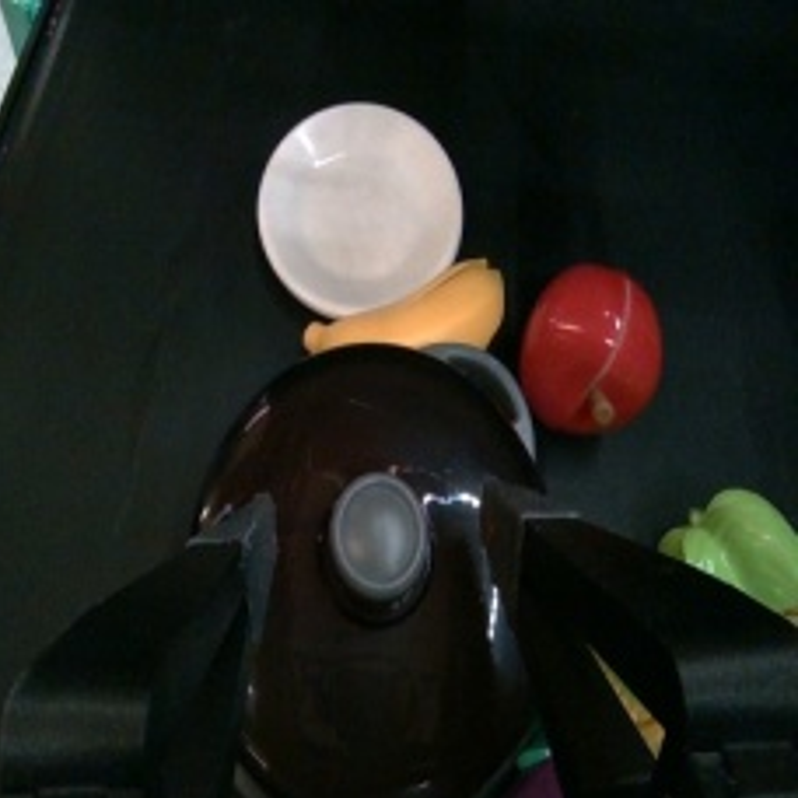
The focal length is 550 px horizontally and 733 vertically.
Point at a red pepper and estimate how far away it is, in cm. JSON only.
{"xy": [593, 344], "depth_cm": 21.1}
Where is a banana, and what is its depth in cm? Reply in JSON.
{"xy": [411, 323], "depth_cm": 23.4}
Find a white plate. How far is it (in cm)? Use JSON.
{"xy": [369, 204], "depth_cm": 28.1}
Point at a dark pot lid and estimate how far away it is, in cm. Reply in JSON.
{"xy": [376, 589], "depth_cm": 12.7}
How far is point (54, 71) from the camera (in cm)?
31.0
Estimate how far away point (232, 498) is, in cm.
15.3
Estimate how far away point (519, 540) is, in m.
0.121
